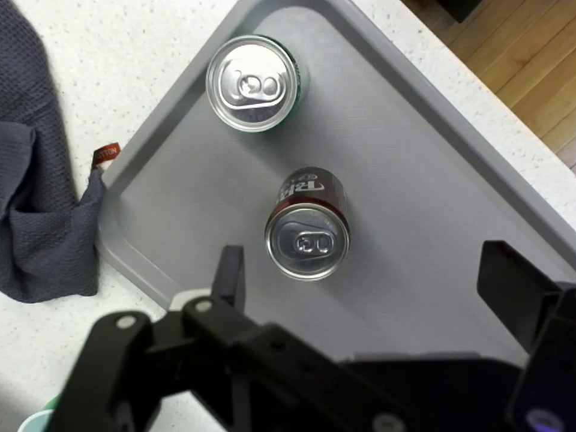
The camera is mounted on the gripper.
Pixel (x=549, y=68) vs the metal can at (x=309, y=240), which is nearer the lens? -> The metal can at (x=309, y=240)
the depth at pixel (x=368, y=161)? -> 36.9 cm
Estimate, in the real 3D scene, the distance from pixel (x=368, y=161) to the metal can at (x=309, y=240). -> 11.9 cm
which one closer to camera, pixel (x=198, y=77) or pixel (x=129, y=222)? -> Pixel (x=198, y=77)
